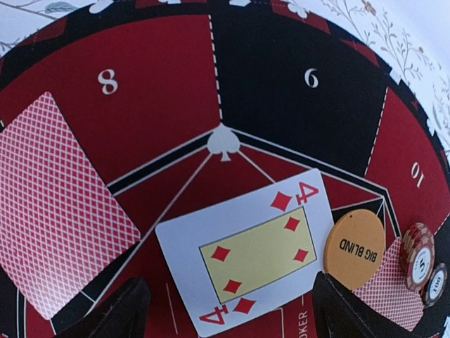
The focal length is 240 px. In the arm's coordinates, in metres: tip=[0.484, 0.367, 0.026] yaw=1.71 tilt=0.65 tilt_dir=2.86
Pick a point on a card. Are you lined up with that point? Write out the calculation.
Card: pixel (244, 255)
Spot straight below the gripper: (222, 282)
Offset right in the image: about 0.011 m
Offset up in the image: about 0.013 m
Image right, in the arm's axes = (cos(yaw), sin(yaw)) = (cos(1.71), sin(1.71)) = (-0.139, 0.990)
Image up, in the arm's axes = (-sin(yaw), cos(yaw)) = (-0.990, -0.139)
Move = offset right * image right + offset up * image up = 0.011 * (-0.139, 0.990) + 0.013 * (-0.990, -0.139) = (-0.014, 0.009) m
Target = tip + move = (0.484, 0.367) + (-0.014, 0.009) = (0.470, 0.376) m
Distance to move = sqrt((-0.014)^2 + 0.009^2) = 0.017 m
Lined up (within 0.02 m)? 0.017 < 0.02, so yes
